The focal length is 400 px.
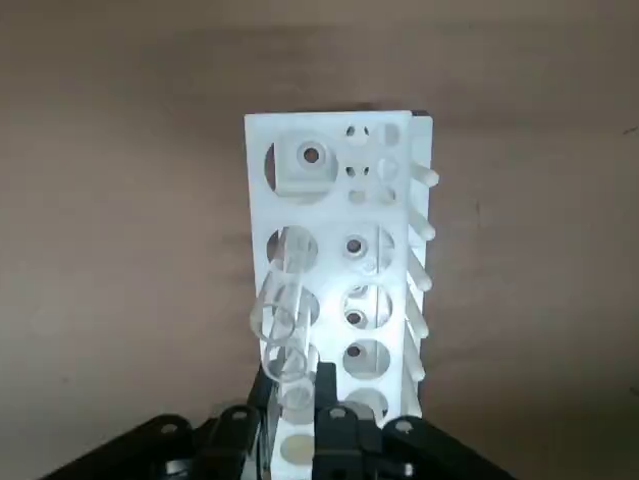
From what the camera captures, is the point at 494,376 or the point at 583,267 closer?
the point at 583,267

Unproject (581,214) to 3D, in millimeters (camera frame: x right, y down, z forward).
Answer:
(177, -17, 264)

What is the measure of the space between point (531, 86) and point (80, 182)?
29.8 centimetres

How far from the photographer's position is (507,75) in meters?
0.241

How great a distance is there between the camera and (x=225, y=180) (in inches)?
10.27

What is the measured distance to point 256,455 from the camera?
10.6cm

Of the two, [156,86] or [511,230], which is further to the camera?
[511,230]

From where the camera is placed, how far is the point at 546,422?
31.0 cm

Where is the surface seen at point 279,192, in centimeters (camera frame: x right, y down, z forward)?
(-2.6, -3.1, 25.5)

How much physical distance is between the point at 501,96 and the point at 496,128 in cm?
2.0

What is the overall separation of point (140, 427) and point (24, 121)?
0.241 meters

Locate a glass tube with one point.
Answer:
[282,323]

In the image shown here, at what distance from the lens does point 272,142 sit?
6.40 inches

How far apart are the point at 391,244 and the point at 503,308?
0.157 metres

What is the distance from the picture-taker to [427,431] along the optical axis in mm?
100

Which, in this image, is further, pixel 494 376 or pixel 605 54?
pixel 494 376

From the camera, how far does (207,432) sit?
10.9cm

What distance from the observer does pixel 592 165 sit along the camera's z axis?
0.255 m
